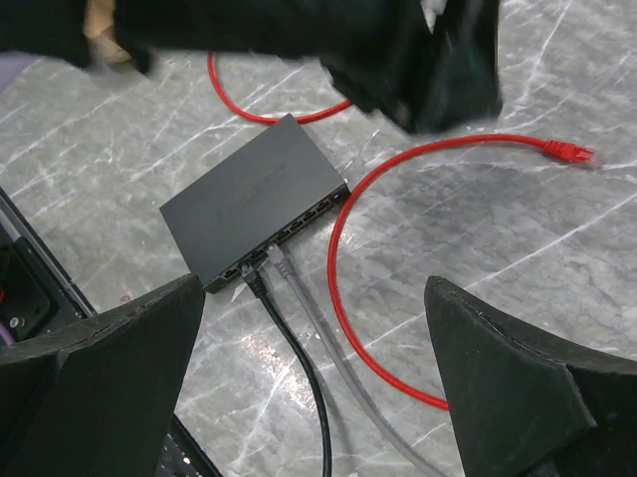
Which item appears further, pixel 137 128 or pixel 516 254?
pixel 137 128

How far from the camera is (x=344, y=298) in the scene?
0.33 m

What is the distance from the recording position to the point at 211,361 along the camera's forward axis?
34.3cm

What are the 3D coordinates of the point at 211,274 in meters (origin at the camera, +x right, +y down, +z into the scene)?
(-0.100, 0.034, 0.343)

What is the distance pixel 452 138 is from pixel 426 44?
0.596 feet

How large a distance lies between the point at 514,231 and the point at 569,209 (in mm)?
46

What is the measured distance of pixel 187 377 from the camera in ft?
1.13

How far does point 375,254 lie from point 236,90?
0.25 meters

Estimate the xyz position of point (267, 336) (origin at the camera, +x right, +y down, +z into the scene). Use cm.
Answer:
(-5.1, 8.6, 33.7)

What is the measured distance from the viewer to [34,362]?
0.07 m

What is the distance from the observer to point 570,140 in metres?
0.33

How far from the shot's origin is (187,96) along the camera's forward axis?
1.500ft

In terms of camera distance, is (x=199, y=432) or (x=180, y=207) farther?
(x=180, y=207)

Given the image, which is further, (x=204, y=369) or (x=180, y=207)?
(x=180, y=207)

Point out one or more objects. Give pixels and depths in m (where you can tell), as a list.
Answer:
- black cable (293, 341)
- red cable (333, 287)
- grey cable (327, 342)
- loose red plug (567, 151): 0.320 m

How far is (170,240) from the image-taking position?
39.6 centimetres

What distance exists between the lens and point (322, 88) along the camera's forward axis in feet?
1.35

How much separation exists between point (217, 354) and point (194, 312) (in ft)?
0.73
